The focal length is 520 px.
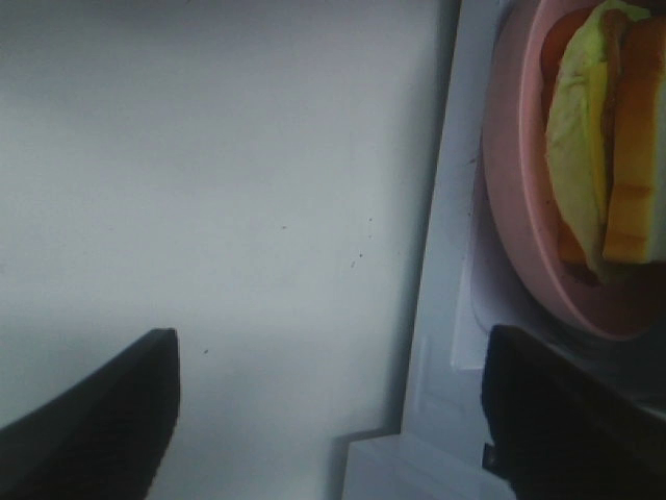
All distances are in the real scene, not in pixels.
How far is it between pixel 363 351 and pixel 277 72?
15.6cm

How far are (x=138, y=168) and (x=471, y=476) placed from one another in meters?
0.186

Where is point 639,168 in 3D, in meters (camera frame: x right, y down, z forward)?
(0.154, -0.031, 0.263)

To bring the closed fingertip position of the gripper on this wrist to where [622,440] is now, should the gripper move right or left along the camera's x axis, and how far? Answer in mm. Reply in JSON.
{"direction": "right", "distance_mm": 40}

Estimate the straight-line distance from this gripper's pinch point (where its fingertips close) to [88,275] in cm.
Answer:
13.4

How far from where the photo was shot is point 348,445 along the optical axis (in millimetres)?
288

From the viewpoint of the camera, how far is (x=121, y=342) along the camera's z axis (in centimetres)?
21.9

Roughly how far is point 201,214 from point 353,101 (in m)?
0.104

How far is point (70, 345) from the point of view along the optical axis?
0.682 ft

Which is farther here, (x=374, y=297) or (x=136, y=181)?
(x=374, y=297)

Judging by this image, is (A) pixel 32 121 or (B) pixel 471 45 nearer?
(A) pixel 32 121

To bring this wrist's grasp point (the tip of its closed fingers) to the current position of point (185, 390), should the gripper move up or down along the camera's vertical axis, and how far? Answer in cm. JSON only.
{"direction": "down", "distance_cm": 4.1}

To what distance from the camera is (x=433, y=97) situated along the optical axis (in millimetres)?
311

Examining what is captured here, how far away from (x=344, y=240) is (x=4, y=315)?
15.7 cm

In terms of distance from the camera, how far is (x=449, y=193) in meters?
0.279

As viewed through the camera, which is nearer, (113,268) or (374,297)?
(113,268)

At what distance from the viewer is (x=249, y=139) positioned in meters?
0.247

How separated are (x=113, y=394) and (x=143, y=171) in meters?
0.150

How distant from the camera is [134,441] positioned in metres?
0.094

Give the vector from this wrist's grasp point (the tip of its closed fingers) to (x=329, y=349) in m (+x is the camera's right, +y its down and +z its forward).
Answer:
(-0.002, 0.033, 0.159)

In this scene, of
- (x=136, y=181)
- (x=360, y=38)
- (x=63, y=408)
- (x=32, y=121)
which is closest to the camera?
(x=63, y=408)

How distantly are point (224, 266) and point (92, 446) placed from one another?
166 millimetres

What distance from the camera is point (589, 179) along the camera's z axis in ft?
0.884

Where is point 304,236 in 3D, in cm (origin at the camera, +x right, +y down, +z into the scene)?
(-1.5, 0.4, 26.7)

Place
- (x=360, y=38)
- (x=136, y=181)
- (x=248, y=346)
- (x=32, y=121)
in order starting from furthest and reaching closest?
(x=360, y=38)
(x=248, y=346)
(x=136, y=181)
(x=32, y=121)

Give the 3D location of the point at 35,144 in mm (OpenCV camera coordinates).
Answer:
(-112, -32, 199)

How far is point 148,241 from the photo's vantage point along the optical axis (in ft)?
0.732
